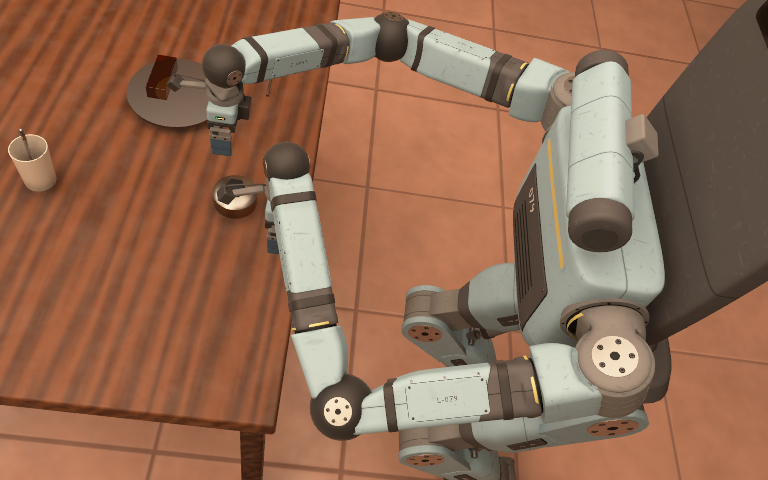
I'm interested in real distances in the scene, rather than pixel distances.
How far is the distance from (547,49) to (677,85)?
2.271 metres

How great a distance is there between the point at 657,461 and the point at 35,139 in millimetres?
2045

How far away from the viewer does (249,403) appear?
1.328 meters

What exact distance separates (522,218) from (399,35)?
464 mm

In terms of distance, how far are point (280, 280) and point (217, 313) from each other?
153 mm

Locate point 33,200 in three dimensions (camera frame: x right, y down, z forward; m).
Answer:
(-0.770, -0.087, 1.501)

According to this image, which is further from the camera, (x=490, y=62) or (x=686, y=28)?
(x=686, y=28)

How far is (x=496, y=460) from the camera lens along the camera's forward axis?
184.4cm

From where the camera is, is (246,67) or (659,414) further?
(659,414)

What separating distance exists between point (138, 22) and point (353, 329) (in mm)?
1157

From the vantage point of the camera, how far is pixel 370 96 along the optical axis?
295.9 cm

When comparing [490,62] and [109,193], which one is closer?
[490,62]

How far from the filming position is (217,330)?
140.2cm

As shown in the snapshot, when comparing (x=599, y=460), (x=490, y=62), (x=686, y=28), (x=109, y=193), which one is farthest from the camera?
(x=686, y=28)

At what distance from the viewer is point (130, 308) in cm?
139.7

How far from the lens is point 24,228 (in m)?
1.460

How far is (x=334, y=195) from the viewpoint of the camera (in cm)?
262.8

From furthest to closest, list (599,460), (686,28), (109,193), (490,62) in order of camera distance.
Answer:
1. (686,28)
2. (599,460)
3. (109,193)
4. (490,62)

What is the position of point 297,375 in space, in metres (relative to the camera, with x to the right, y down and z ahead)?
(-0.278, 0.436, 2.199)

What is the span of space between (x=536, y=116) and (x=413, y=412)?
68.4cm

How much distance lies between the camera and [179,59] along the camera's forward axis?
5.861ft

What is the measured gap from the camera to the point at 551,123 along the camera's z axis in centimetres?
136.3

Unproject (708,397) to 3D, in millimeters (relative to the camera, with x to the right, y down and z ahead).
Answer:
(1141, 554, 2401)
